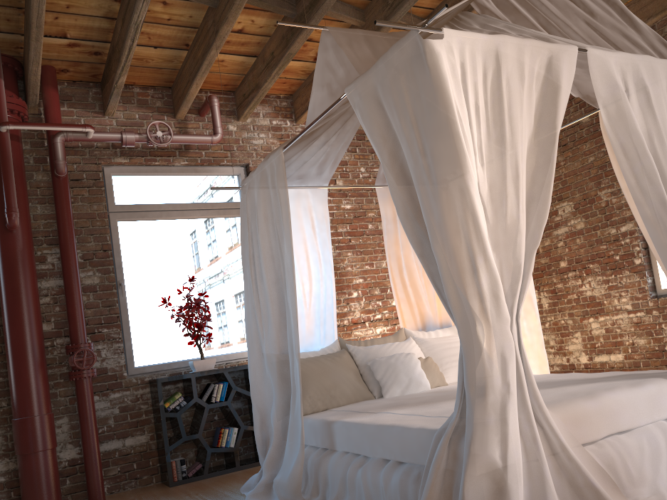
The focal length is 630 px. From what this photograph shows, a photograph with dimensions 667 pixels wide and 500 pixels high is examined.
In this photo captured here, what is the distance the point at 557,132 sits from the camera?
2.71 m

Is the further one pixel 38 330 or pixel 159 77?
pixel 159 77

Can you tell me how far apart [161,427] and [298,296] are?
1.56 m

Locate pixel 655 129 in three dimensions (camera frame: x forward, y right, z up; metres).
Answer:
(3.09, 1.58, 0.59)

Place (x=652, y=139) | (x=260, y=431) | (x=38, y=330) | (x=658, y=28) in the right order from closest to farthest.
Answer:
1. (x=652, y=139)
2. (x=260, y=431)
3. (x=38, y=330)
4. (x=658, y=28)

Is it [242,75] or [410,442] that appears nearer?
[410,442]

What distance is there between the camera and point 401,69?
2672 millimetres

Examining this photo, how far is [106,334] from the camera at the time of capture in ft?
16.7

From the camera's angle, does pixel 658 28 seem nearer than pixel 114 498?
No

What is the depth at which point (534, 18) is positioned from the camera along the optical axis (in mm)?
3486

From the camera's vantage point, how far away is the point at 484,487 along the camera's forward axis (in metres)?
2.25

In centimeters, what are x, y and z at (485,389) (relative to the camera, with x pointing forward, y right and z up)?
(235, 58, -53)

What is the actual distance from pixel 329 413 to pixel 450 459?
1506mm

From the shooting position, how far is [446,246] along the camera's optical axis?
250 cm

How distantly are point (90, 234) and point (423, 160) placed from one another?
3.51 meters

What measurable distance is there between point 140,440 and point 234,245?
6.17 ft

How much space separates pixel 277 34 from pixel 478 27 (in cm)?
224

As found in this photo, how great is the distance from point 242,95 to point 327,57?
232 cm

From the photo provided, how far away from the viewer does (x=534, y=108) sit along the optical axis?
2.78 meters

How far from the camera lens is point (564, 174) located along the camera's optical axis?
6.36m

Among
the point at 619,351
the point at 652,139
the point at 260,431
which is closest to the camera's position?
the point at 652,139

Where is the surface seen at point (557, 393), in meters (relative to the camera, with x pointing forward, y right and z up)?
(3.04, 1.12, -0.71)

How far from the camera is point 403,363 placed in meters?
4.27
